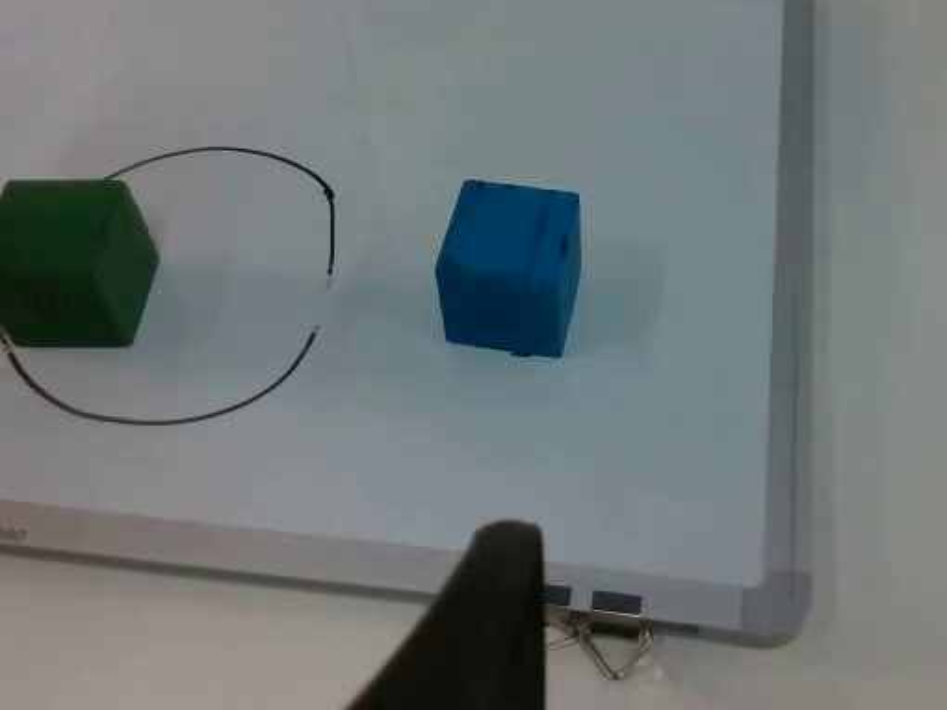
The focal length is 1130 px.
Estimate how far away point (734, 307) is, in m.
0.483
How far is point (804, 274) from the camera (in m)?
0.497
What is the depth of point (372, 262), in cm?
50.0
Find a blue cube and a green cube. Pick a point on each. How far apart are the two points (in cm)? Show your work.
Blue cube: pixel (509, 262), depth ≈ 43.2 cm
Green cube: pixel (77, 244), depth ≈ 44.1 cm
Gap across the image ≈ 16.7 cm
Depth gap = 44.1 - 43.2 = 0.9 cm
Distance = √(gap across the image² + depth gap²) = √(16.7² + 0.9²) = 16.7 cm
